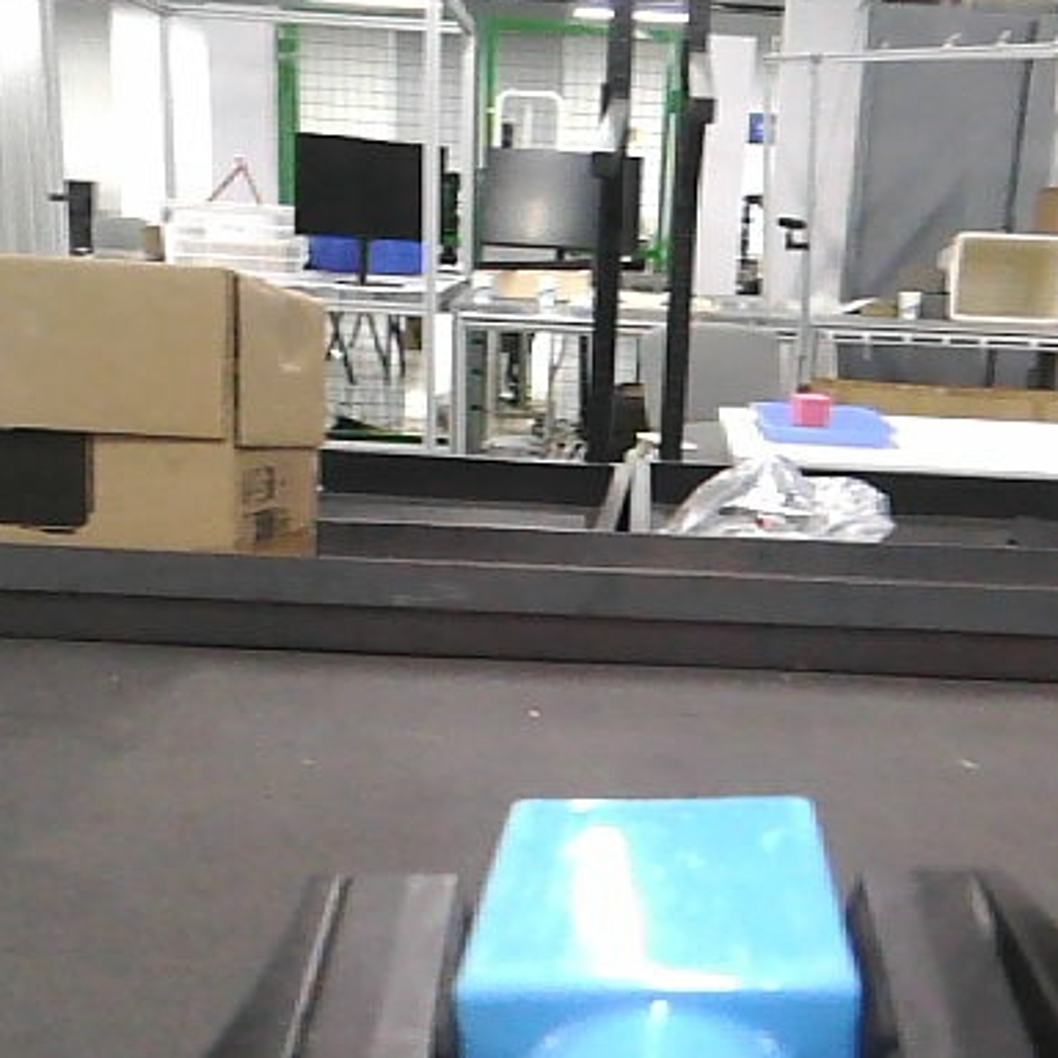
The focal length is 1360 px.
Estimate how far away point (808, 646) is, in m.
1.061
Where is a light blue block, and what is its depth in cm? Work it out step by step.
Location: (657, 984)
Edges: (464, 1053), (855, 1053)
Size in the image = 855 − 464 = 391 px
Actual size ≈ 2.7 cm
Distance from the camera = focal length × actual size ÷ size in the image = 1360 × 2.7 ÷ 391 = 9.4 cm
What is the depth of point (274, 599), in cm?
104.9
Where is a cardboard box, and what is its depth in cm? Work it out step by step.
Location: (67, 400)
Edges: (37, 542), (52, 259)
Size in the image = √((52 − 37)² + (542 − 259)²) = 283 px
Actual size ≈ 21.5 cm
Distance from the camera = focal length × actual size ÷ size in the image = 1360 × 21.5 ÷ 283 = 103.3 cm
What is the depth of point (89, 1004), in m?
0.604
